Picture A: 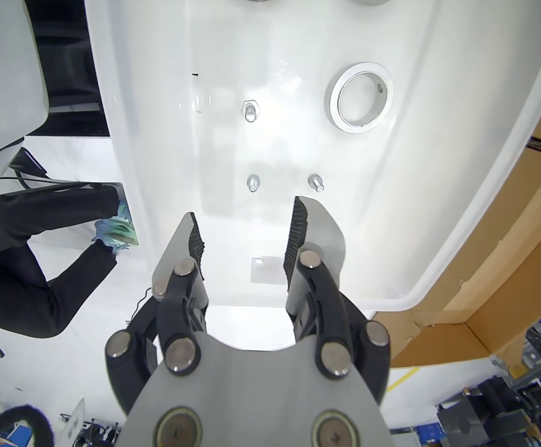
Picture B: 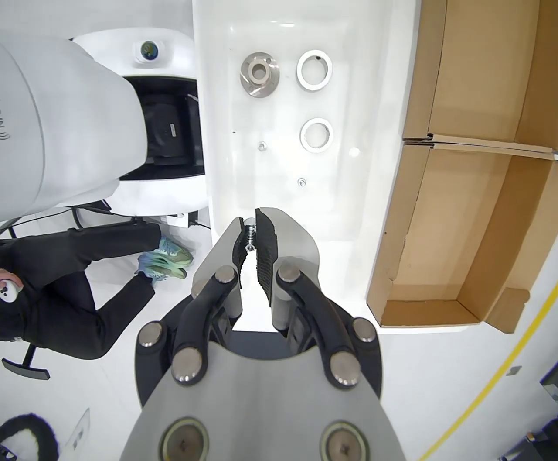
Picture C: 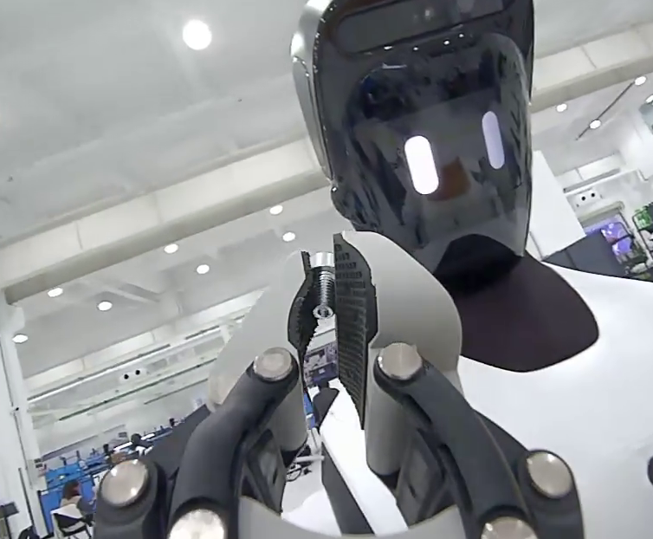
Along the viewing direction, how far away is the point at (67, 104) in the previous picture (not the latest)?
It's roughly 22.2 centimetres from the lens.
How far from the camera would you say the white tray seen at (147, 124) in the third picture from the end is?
I'd estimate 16.4 centimetres.
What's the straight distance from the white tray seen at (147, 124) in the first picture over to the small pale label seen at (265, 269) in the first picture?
15.8 centimetres
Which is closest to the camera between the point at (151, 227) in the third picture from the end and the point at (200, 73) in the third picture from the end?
The point at (151, 227) in the third picture from the end is in front.
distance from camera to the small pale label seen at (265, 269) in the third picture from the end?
Roughly 17.7 centimetres from the viewpoint.
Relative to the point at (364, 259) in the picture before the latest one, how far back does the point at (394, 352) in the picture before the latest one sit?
116.1 centimetres.
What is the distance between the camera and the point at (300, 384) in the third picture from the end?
Estimated at 5.4 centimetres.
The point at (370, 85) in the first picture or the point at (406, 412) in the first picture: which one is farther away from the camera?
That would be the point at (406, 412) in the first picture.
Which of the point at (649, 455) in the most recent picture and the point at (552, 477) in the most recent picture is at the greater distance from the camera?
The more distant is the point at (649, 455) in the most recent picture.
